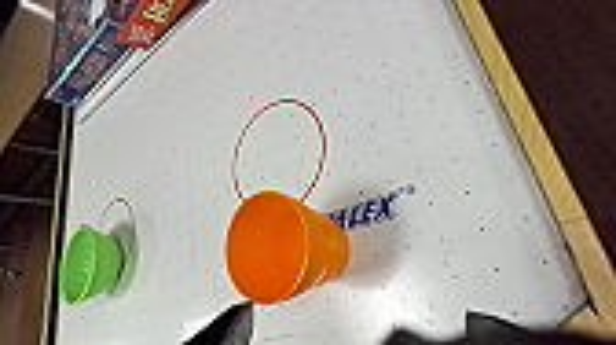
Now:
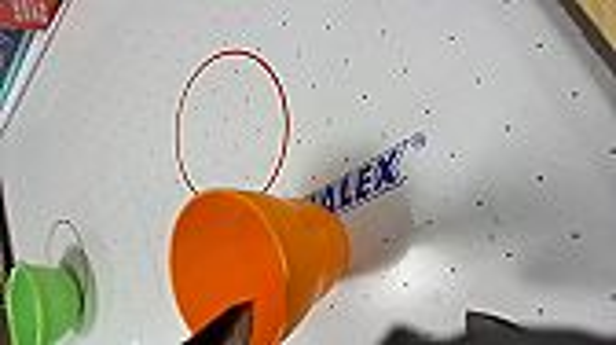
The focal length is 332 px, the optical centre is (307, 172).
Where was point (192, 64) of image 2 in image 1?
[260, 102]
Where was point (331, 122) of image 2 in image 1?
[354, 165]
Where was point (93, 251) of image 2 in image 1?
[142, 228]
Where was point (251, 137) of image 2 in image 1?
[294, 164]
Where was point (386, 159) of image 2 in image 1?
[387, 198]
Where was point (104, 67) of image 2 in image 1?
[189, 88]
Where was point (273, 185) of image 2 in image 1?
[306, 200]
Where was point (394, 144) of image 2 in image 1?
[394, 189]
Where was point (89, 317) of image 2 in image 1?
[125, 282]
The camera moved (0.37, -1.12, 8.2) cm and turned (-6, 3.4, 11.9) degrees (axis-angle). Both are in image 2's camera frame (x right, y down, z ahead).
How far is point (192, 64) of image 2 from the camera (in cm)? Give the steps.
Same point in image 1: (260, 102)
Lens distortion: small
Without the rotation = (260, 102) rotated by (6, -3.4, -11.9) degrees = (221, 78)
Parallax in x = 221 − 192 = 29 px
Pixels from centre = 221 − 307 = -86 px
Depth = (focal length × move right − pixels from centre × move ahead) ÷ parallax = (332 × 0.37 − (-86) × 8.2) ÷ 29 = (122.84 − (-705.2)) ÷ 29 = 828.04 ÷ 29 = 28.6 cm
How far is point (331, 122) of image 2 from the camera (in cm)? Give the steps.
Same point in image 1: (354, 165)
Lens distortion: small
Without the rotation = (354, 165) rotated by (6, -3.4, -11.9) degrees = (328, 123)
Parallax in x = 328 − 331 = -3 px, too small to triangulate
Depth by eye ≈ 20.3 cm
